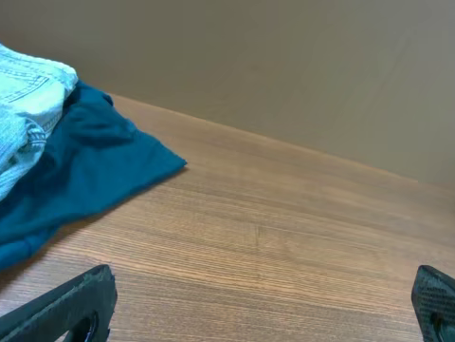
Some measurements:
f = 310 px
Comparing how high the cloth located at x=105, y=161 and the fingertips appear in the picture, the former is higher.
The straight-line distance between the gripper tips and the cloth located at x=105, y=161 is 34.7 centimeters.
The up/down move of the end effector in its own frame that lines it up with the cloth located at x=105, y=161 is 8.2 centimeters down.
